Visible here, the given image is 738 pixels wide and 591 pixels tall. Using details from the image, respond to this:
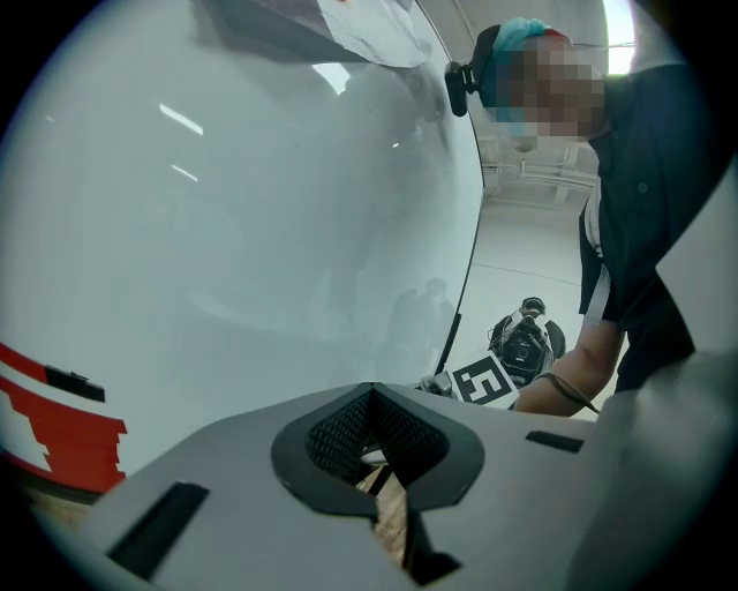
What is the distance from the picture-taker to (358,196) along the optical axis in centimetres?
14.3

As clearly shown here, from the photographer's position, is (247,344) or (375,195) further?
(375,195)

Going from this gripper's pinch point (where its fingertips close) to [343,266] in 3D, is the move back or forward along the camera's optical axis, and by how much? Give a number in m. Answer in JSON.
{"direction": "forward", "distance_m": 0.041}

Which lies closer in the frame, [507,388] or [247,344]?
[247,344]

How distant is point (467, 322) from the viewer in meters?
1.53

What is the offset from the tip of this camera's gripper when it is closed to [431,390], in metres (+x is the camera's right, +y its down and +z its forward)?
(0.064, 0.056, 0.070)

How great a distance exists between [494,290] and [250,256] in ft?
6.13

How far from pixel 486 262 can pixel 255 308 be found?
6.508 feet

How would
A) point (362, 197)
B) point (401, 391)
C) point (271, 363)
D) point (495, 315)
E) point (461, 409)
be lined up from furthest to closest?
point (495, 315)
point (362, 197)
point (271, 363)
point (401, 391)
point (461, 409)

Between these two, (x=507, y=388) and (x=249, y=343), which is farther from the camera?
(x=507, y=388)

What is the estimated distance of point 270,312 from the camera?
11.1 centimetres

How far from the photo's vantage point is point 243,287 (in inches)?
3.69

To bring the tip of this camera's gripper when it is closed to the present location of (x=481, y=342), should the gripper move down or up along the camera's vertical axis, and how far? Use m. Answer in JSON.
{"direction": "down", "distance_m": 0.379}

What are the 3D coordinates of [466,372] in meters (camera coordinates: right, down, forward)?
(0.108, 0.085, 0.170)

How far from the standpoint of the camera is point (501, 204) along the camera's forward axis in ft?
5.41

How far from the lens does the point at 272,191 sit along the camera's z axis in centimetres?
9.1

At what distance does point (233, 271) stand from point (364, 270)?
0.378 ft

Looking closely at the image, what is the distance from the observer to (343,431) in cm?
7.3

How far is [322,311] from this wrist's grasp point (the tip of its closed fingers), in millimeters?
72

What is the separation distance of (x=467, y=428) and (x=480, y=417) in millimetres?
11

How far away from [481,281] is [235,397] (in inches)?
75.35

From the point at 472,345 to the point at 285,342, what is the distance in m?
1.73

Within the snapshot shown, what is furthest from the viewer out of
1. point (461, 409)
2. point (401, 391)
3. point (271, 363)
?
point (271, 363)

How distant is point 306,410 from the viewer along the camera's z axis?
7.0 cm

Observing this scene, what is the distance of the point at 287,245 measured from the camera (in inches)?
4.30

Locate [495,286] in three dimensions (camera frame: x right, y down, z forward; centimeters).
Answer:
(121.6, -8.3, 146.7)

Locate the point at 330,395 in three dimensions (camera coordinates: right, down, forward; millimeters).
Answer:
(-22, 56, 88)
